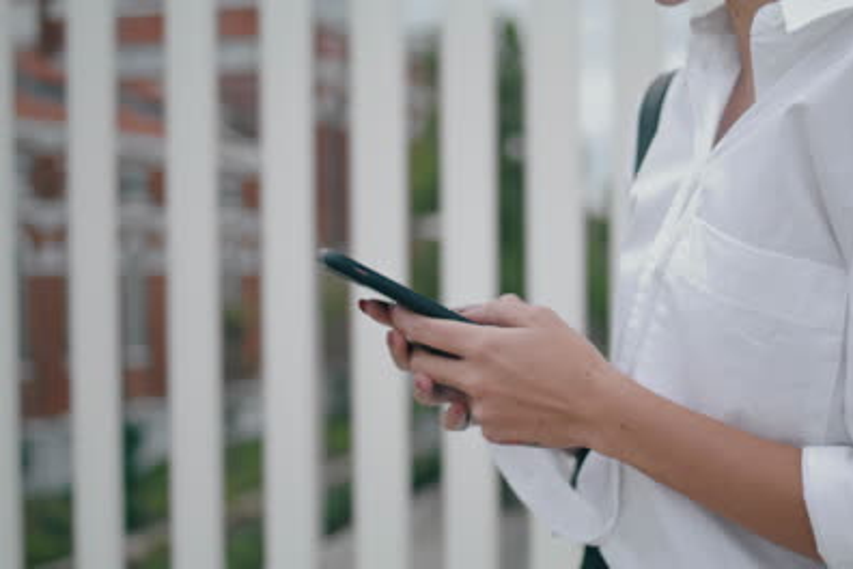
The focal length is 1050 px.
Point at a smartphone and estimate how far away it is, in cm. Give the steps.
Position in the image: (386, 287)
Opposite edges: (319, 255), (472, 322)
Apparent size = √((472 - 319)² + (322 - 255)²) = 167 px
Actual size ≈ 11.5 cm
Depth = focal length · actual size / apparent size = 1050 · 11.5 / 167 = 72.3 cm
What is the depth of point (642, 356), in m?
0.805
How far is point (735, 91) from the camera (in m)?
0.893
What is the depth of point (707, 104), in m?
0.869
